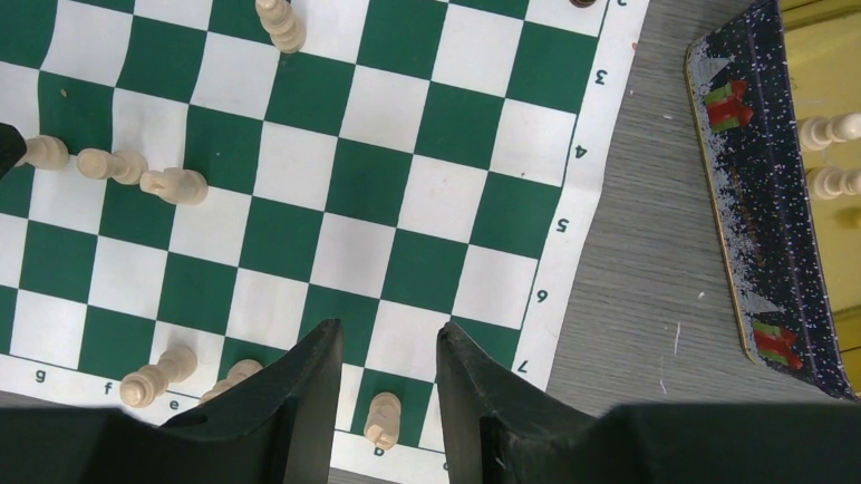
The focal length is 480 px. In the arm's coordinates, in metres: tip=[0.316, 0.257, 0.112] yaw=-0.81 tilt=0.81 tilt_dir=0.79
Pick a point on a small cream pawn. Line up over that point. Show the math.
Small cream pawn: pixel (143, 385)
Going straight down, the gripper lands at: (394, 296)
Error right in the picture ≈ -0.107 m
Error up in the picture ≈ -0.034 m
Picture right, in the arm's axes = (cos(yaw), sin(yaw)) = (cos(-0.81), sin(-0.81)) = (0.689, -0.724)
Picture up, in the arm's axes = (-sin(yaw), cos(yaw)) = (0.724, 0.689)
Move = error right × picture right + error up × picture up = -0.107 × (0.689, -0.724) + (-0.034) × (0.724, 0.689) = (-0.098, 0.054) m
Goal = tip + move = (0.316, 0.257) + (-0.098, 0.054) = (0.218, 0.311) m
Length of the move = √((-0.098)² + 0.054²) = 0.112 m
Lined up already (within 0.02 m)? 0.112 ≥ 0.02, so no
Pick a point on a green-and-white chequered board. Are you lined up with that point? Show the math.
Green-and-white chequered board: pixel (396, 149)
Going straight down, the gripper lands at: (394, 296)
Error right in the picture ≈ 0.001 m
Error up in the picture ≈ 0.072 m
Picture right, in the arm's axes = (cos(yaw), sin(yaw)) = (cos(-0.81), sin(-0.81)) = (0.689, -0.724)
Picture up, in the arm's axes = (-sin(yaw), cos(yaw)) = (0.724, 0.689)
Move = error right × picture right + error up × picture up = 0.001 × (0.689, -0.724) + 0.072 × (0.724, 0.689) = (0.053, 0.049) m
Goal = tip + move = (0.316, 0.257) + (0.053, 0.049) = (0.369, 0.306) m
Length of the move = √(0.053² + 0.049²) = 0.072 m
Lined up (within 0.02 m)? 0.072 ≥ 0.02, so no
